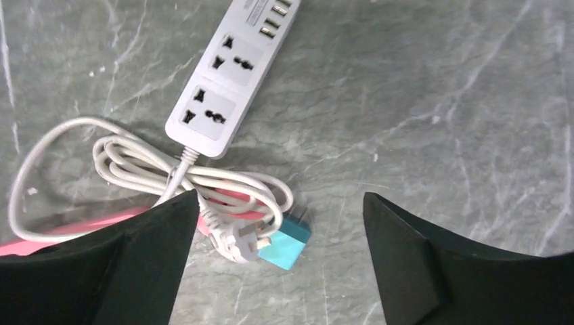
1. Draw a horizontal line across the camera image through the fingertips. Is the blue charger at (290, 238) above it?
no
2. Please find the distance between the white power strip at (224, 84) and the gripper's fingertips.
approximately 12.8 centimeters
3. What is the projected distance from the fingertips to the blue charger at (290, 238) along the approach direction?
approximately 3.9 centimeters
